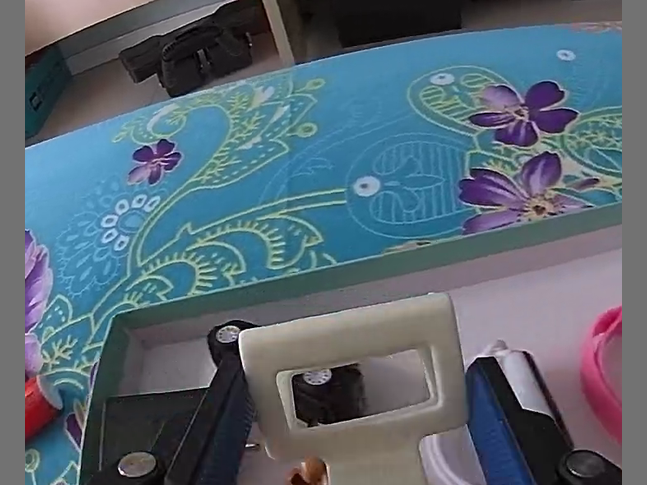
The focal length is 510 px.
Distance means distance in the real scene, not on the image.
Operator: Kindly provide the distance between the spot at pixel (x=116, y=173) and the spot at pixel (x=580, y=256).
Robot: about 31.1 centimeters
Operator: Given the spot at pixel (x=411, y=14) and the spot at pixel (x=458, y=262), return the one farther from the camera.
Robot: the spot at pixel (x=411, y=14)
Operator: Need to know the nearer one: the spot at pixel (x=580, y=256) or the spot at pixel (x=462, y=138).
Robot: the spot at pixel (x=580, y=256)
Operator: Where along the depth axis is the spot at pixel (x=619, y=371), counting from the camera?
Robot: about 17.7 centimeters
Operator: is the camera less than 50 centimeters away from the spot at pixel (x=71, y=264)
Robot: yes
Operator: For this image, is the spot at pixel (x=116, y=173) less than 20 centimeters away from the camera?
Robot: no
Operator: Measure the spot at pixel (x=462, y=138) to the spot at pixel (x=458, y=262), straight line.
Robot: about 10.1 centimeters
